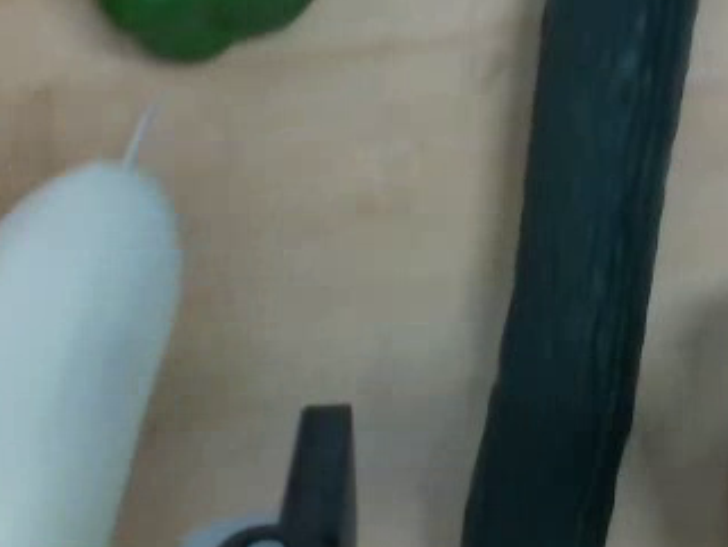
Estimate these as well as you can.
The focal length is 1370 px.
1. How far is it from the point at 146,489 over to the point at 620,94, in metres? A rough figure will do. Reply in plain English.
The estimated distance from the point at 620,94 to the point at 146,489 is 0.15 metres.
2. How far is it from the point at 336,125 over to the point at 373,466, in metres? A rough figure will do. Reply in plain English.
The estimated distance from the point at 373,466 to the point at 336,125 is 0.09 metres.
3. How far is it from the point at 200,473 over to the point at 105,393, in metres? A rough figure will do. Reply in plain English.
The estimated distance from the point at 105,393 to the point at 200,473 is 0.04 metres.
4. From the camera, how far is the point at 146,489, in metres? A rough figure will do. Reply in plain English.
The z-distance from the camera to the point at 146,489 is 0.35 metres.
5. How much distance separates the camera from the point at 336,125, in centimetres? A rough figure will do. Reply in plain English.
The camera sees the point at 336,125 at a depth of 36 centimetres.
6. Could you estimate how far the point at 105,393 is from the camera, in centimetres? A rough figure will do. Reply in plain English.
In this image, the depth of the point at 105,393 is roughly 33 centimetres.
